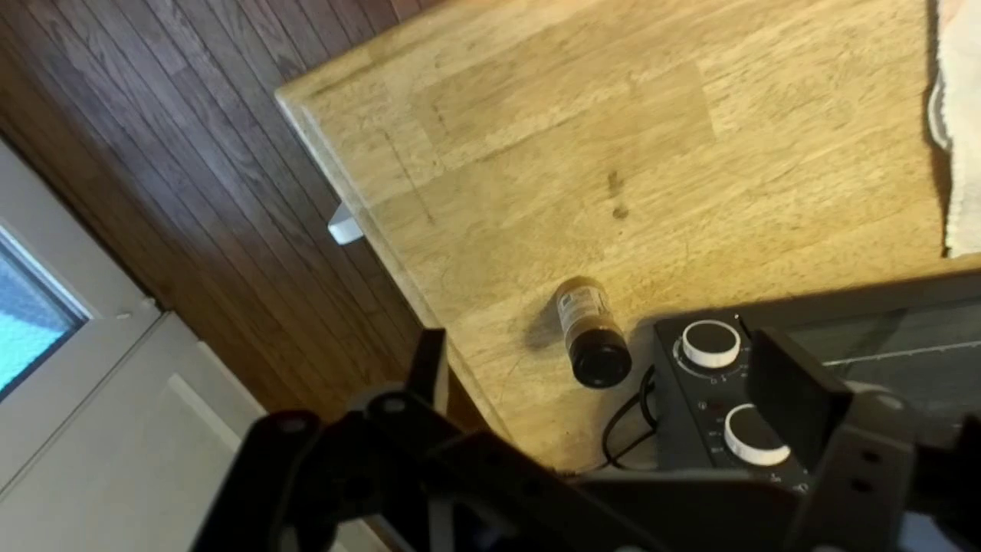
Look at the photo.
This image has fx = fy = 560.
<question>narrower than 2.8 cm, the black lid at (598, 349)?
A) No B) Yes</question>
<answer>A</answer>
